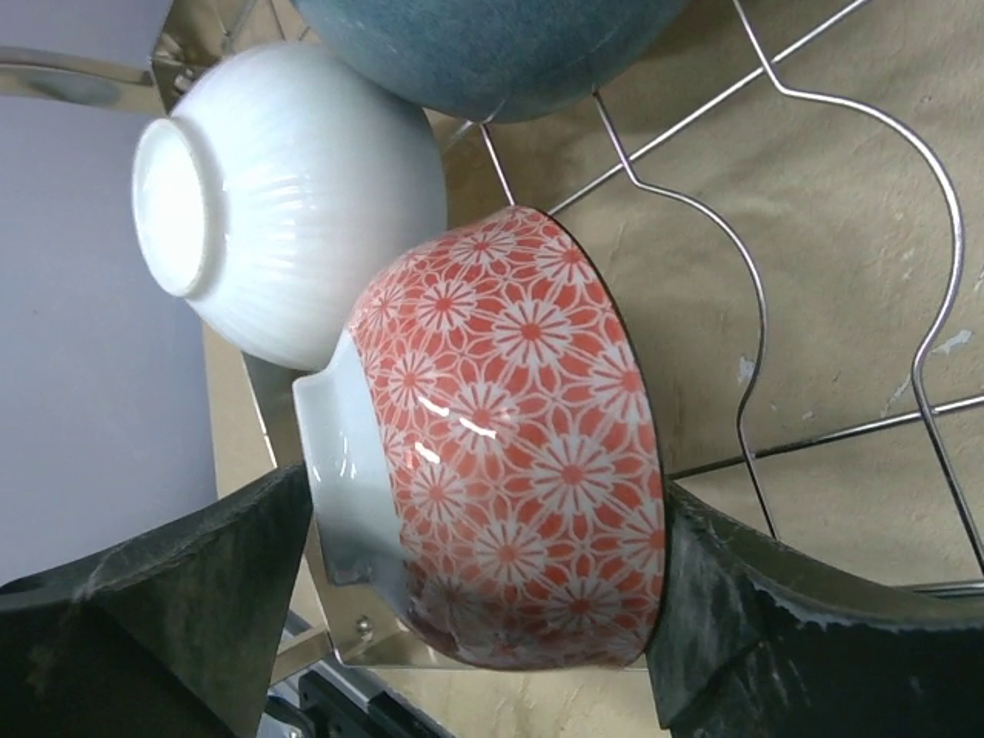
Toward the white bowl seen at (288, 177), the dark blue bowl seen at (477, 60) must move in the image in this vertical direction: down.
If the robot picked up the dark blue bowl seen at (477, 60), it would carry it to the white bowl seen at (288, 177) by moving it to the left in the frame.
